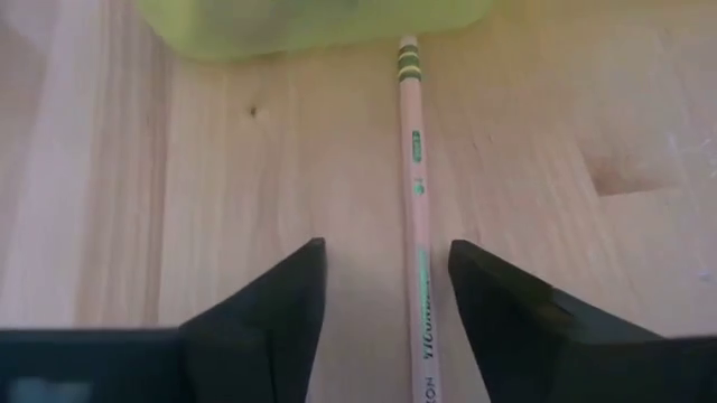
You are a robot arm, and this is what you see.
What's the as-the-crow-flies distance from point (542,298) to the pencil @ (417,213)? 4.8 cm.
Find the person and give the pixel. I can't spot any person.
